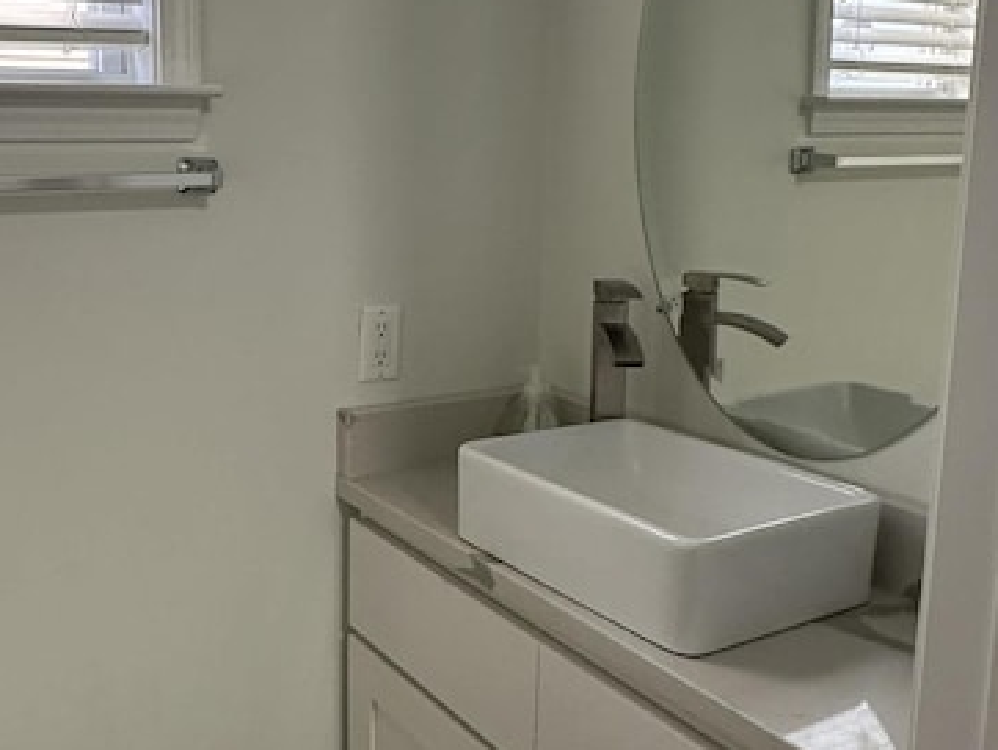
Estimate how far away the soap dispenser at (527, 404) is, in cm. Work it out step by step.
Endpoints: (532, 368), (532, 433)
True size ≈ 10.7 cm
Size in pixels = 433 - 368 = 65 px
Focal length ≈ 1140 px
Depth = focal length × true size / size in pixels = 1140 × 10.7 / 65 = 187.7 cm
